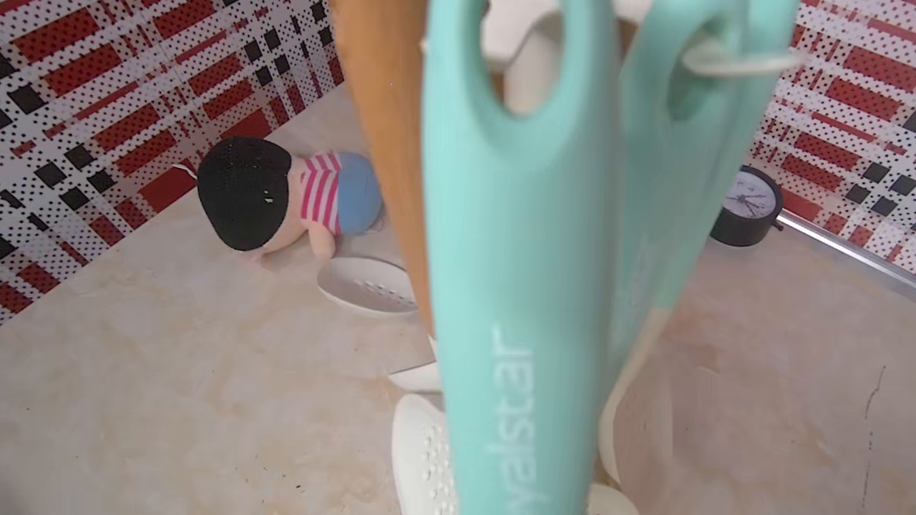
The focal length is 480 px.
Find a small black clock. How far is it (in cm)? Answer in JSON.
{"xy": [753, 202], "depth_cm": 55.7}
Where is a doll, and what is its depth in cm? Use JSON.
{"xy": [272, 199], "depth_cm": 48.7}
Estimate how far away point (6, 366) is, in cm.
46.5
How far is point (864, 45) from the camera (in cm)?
46.6
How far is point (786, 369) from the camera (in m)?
0.49
